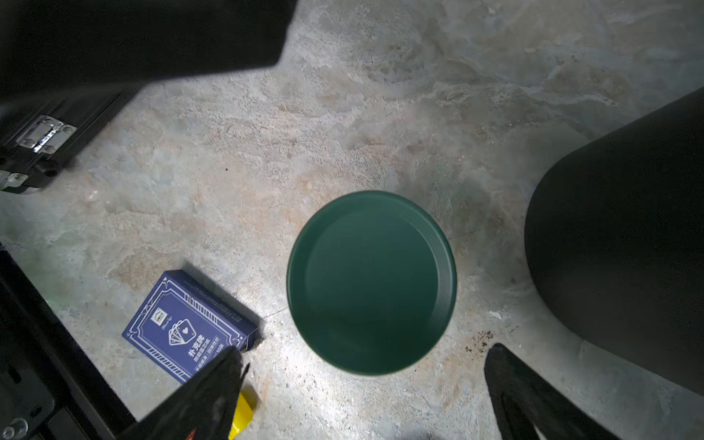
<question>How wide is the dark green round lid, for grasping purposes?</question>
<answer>8.7 centimetres.</answer>
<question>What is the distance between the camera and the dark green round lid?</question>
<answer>13.1 centimetres.</answer>
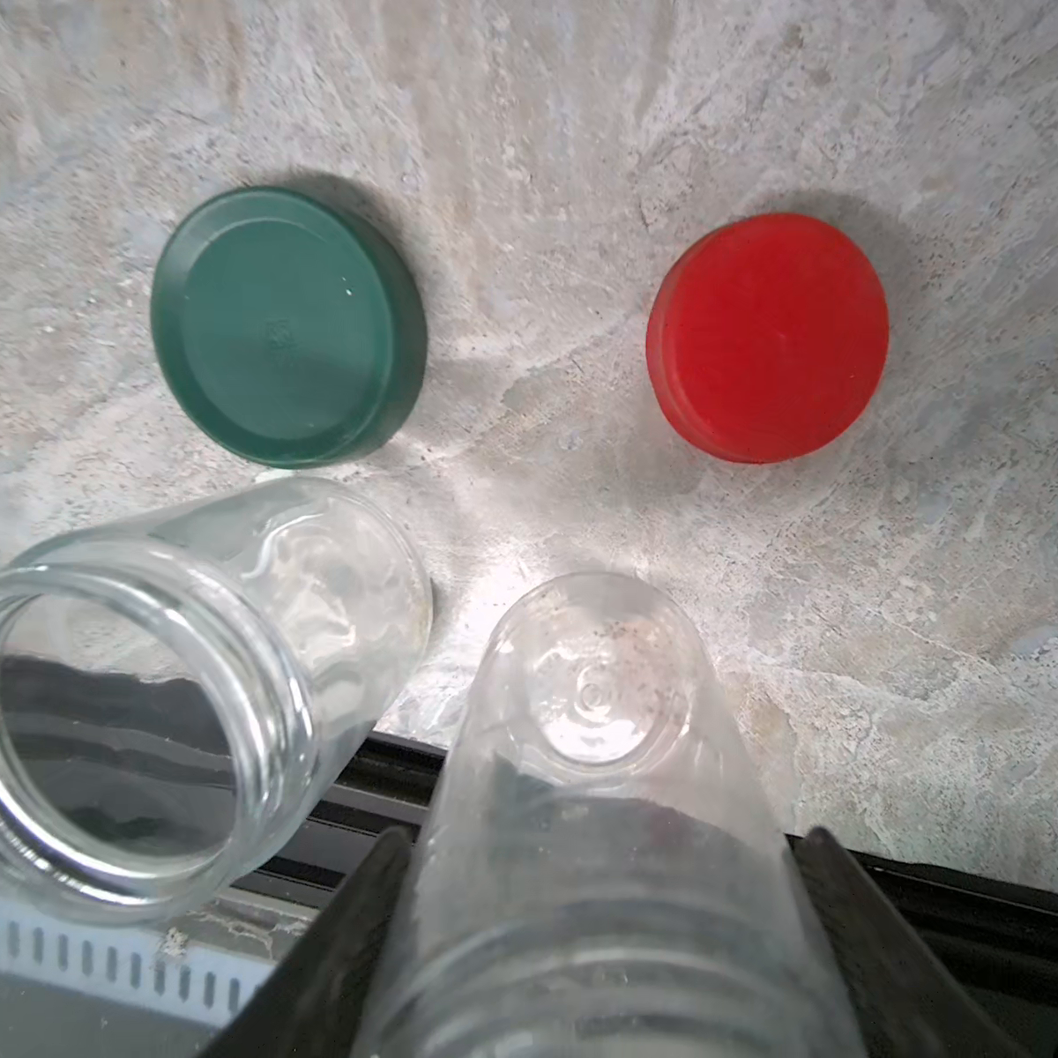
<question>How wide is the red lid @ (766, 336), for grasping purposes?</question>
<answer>6.8 centimetres.</answer>
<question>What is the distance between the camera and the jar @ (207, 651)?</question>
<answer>12.2 centimetres.</answer>
